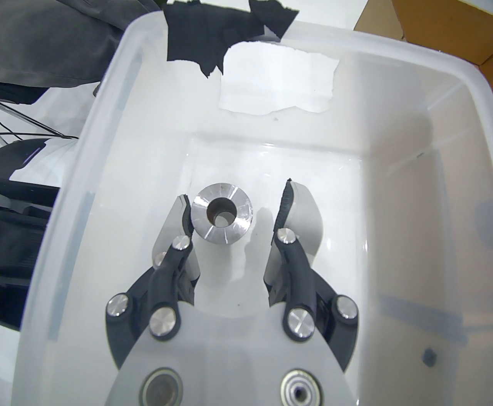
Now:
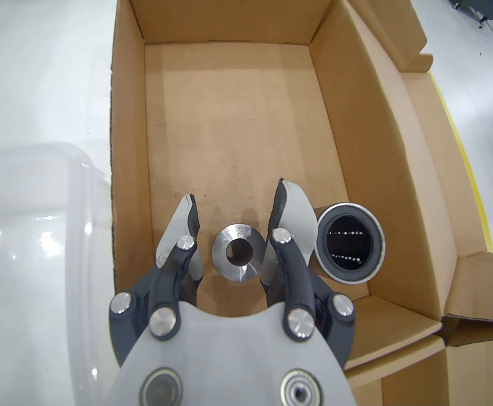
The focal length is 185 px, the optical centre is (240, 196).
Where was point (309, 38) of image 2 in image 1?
[482, 60]
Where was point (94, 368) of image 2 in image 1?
hidden
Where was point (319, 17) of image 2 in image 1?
out of view
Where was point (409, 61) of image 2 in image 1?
out of view
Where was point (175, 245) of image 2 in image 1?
on the gripper
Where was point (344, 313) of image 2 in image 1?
on the gripper
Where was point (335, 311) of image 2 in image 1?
on the gripper
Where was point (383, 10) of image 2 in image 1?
out of view
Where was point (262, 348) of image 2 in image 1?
on the gripper
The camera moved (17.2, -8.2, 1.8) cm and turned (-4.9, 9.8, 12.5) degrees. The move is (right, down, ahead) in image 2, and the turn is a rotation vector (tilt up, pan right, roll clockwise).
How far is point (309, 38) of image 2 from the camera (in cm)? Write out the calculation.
Same point in image 1: (482, 60)
Lens distortion: too large to triangulate
Depth ≈ 21.9 cm
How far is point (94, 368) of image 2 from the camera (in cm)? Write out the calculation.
Same point in image 1: hidden, so can't triangulate
Depth ≈ 14.3 cm
